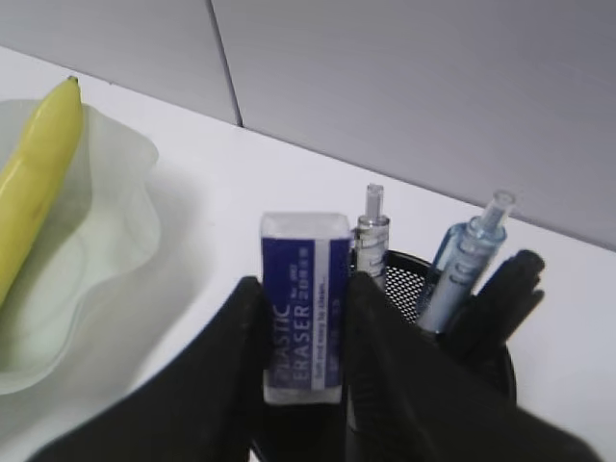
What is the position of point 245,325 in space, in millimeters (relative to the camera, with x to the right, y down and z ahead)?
(-12, 22, 92)

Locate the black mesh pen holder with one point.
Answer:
(411, 281)

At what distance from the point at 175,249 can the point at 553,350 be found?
217 mm

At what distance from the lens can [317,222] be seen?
0.11 meters

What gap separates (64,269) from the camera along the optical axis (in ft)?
0.97

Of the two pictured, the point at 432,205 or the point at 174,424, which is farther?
the point at 432,205

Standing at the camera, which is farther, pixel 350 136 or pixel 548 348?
pixel 350 136

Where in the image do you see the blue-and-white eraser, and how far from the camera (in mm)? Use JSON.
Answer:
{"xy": [305, 288], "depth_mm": 109}

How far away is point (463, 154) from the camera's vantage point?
0.895 ft

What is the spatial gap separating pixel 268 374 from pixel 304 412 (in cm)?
2.1

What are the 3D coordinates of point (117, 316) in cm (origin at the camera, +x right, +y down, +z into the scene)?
(-10.8, 5.8, 26.9)

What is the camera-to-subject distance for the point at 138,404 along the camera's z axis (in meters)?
0.07

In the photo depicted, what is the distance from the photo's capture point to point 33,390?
0.24 m

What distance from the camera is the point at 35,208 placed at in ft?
0.95

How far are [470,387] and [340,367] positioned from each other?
5.1cm

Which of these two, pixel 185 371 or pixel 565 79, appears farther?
pixel 565 79

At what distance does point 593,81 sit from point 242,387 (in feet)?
0.66

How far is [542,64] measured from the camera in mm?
211

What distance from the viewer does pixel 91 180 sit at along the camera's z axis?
0.32 metres
